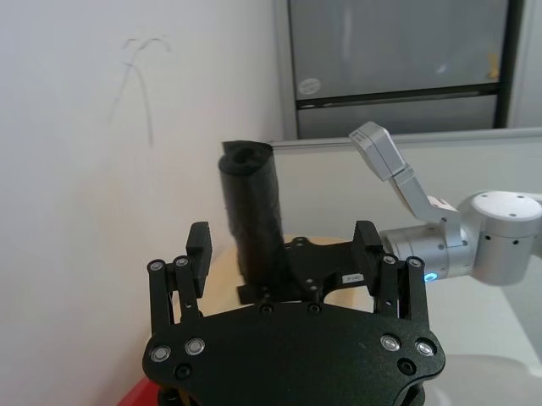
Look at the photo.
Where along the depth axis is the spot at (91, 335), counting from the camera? Depth: 37.4 centimeters.
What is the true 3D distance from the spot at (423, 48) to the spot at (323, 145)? About 52.6 centimeters, straight-line.
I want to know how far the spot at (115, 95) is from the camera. 38.8 centimeters or so.
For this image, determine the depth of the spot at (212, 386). Around 9.1 centimeters.
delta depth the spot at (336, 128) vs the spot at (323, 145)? I'd say 30.6 centimeters.
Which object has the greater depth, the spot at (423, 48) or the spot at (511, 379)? The farther one is the spot at (423, 48).
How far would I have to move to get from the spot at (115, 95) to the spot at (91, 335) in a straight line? ~27.8 centimeters
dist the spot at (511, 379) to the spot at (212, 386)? The distance is about 50.6 centimeters.
